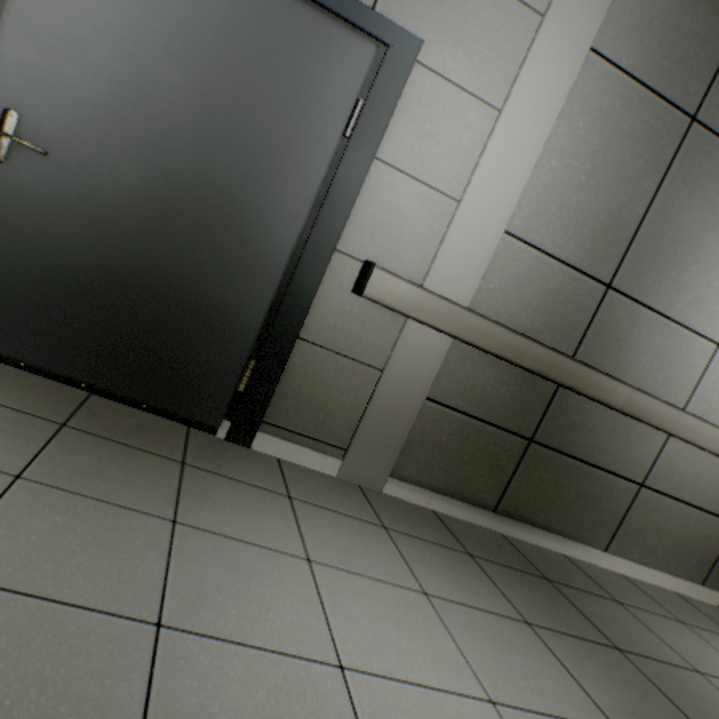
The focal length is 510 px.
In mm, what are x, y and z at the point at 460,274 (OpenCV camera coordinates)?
(528, -453, 2816)

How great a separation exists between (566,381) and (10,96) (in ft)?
10.3

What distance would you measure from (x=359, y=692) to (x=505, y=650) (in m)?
0.77

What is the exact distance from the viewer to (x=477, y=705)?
148 centimetres

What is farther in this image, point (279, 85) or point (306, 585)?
point (279, 85)

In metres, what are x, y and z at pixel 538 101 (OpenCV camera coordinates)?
(0.90, -1.32, 2.74)

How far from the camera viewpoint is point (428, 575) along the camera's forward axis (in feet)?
7.09

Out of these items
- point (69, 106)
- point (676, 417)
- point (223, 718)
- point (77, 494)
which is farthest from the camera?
point (676, 417)

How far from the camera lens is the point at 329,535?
6.89ft

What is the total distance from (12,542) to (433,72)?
263 cm

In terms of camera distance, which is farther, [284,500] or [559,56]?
[559,56]

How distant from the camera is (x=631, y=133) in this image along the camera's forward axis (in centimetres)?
295

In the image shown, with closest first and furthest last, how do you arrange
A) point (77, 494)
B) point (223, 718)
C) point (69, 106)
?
point (223, 718) → point (77, 494) → point (69, 106)

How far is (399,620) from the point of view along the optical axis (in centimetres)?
172

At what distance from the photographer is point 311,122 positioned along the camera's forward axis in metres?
2.46

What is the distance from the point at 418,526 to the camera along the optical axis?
8.84ft

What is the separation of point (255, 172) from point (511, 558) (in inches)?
95.5

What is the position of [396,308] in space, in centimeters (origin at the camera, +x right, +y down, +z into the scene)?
(18, -27, 273)

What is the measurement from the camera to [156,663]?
3.56ft

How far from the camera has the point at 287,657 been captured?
1.30 meters

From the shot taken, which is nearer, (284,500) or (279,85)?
(284,500)

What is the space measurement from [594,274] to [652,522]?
5.80 ft

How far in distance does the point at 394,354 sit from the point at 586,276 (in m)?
1.22
